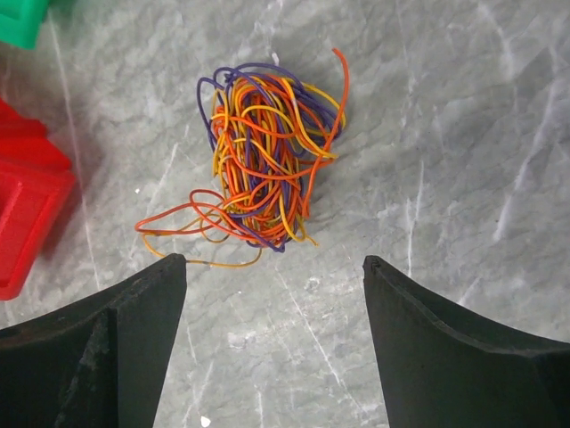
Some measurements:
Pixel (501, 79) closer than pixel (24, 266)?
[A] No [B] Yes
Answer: [B] Yes
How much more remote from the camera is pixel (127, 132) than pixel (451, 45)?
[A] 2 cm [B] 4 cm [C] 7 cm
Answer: [C] 7 cm
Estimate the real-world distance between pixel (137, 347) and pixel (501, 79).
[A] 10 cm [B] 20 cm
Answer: [B] 20 cm
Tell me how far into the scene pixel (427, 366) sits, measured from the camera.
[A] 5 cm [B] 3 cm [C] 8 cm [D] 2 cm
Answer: [C] 8 cm
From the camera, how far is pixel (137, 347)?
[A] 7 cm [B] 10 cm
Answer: [B] 10 cm
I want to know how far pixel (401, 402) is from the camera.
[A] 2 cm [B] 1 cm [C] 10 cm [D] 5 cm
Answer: [C] 10 cm
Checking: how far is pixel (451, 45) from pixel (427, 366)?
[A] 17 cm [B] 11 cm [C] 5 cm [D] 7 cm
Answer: [A] 17 cm
